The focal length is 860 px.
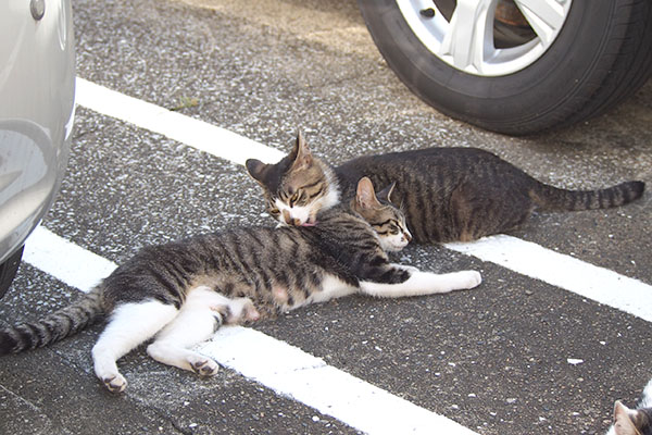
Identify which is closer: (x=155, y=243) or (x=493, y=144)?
(x=155, y=243)

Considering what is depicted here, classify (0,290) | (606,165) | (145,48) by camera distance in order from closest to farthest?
(0,290), (606,165), (145,48)

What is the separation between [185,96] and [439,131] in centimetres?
165

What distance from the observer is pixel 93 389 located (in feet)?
10.3

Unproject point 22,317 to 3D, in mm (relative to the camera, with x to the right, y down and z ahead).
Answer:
(-1247, 408, 3545)

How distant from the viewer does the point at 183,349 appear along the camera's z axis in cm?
330

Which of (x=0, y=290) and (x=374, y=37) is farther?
(x=374, y=37)

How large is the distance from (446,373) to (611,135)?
2.40 m

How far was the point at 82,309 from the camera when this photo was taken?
3445 mm

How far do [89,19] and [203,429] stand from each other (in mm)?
4503

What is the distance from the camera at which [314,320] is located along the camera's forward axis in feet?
11.8

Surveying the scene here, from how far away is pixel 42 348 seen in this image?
336cm

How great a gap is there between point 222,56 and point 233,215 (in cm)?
209

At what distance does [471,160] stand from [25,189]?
2.31 meters

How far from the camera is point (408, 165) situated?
4266 mm

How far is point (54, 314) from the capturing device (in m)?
3.40

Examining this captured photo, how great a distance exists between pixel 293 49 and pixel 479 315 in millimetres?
3143

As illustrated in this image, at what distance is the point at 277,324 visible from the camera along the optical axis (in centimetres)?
359

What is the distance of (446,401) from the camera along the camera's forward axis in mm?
3088

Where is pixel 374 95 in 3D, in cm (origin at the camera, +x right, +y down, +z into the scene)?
(31, -79, 557)

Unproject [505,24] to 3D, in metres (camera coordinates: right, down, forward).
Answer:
(1.07, -1.15, 5.14)

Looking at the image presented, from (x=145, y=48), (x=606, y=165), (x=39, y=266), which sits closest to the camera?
(x=39, y=266)

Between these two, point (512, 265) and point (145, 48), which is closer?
point (512, 265)
